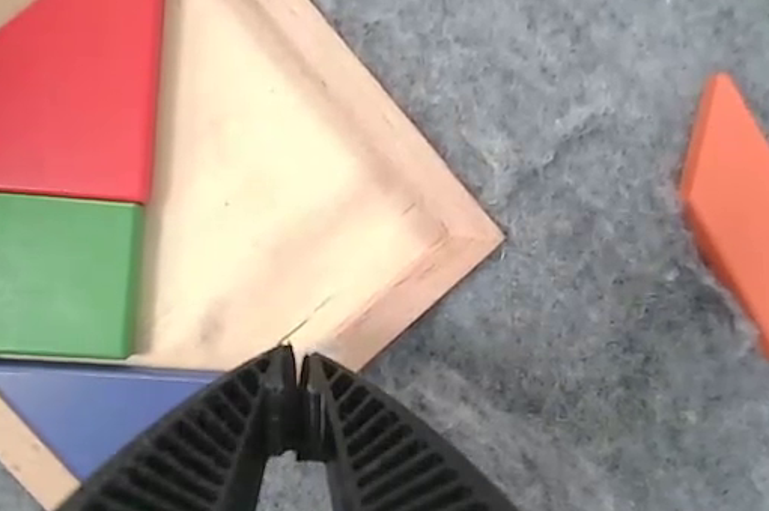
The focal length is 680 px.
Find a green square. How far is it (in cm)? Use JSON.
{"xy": [54, 275], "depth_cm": 15.6}
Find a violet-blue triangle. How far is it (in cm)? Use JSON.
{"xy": [100, 405], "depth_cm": 15.9}
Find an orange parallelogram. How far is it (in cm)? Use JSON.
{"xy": [750, 230], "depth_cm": 17.5}
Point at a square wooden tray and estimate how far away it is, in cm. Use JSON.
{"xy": [349, 83], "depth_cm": 16.9}
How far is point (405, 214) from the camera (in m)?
0.171
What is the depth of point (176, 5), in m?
0.167
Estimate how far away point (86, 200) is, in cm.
15.8
